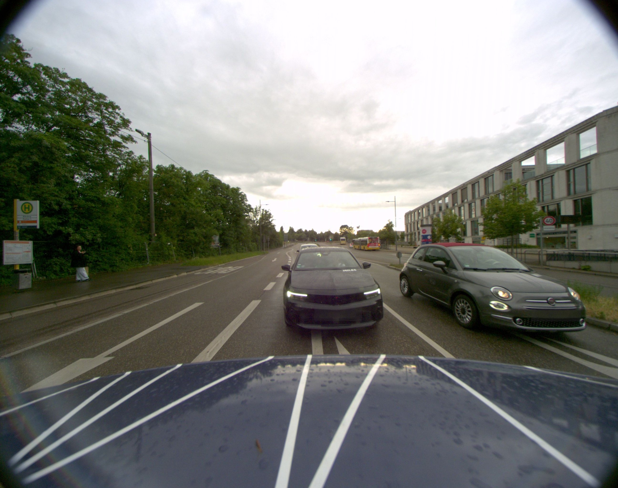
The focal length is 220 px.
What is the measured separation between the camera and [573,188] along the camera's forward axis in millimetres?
27033

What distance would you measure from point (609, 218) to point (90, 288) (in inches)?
1737

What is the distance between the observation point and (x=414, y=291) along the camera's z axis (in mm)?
5364

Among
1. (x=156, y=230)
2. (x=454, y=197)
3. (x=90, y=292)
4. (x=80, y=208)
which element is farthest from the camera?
(x=454, y=197)

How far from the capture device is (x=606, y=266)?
1110 cm

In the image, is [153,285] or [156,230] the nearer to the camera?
[153,285]

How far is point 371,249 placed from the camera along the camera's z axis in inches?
1866

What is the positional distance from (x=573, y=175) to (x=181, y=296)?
1707 inches

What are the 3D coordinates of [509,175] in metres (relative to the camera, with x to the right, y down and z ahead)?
(36.91, -13.13, 40.13)

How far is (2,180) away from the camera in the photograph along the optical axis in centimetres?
818

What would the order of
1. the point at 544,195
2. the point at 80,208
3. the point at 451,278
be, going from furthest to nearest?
the point at 544,195, the point at 80,208, the point at 451,278

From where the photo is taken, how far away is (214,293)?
26.5 ft

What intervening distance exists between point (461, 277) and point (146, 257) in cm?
2128

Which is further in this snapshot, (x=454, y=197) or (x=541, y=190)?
(x=454, y=197)

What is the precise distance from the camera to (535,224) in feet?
54.4

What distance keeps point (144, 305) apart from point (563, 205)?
4398 cm

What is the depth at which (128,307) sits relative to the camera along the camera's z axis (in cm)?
665

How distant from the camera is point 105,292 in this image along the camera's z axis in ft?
27.6

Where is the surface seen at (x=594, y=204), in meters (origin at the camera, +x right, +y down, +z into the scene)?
(32.17, -4.72, 24.60)

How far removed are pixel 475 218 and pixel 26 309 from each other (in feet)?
197

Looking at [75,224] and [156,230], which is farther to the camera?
[156,230]

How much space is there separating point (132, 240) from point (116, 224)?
154 cm

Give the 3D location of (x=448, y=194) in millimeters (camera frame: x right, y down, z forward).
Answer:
(36753, -13856, 57789)
